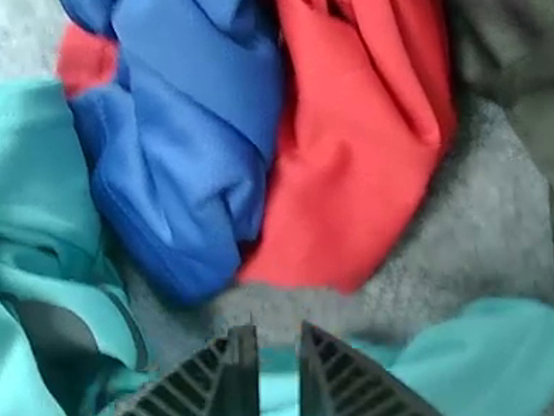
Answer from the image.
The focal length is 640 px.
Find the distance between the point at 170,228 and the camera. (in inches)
7.9 in.

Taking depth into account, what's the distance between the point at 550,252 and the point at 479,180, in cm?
3.5 cm.

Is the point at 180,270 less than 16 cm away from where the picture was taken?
Nope.

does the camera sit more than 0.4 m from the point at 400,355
Nope.

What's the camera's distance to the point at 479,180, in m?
0.229 m.

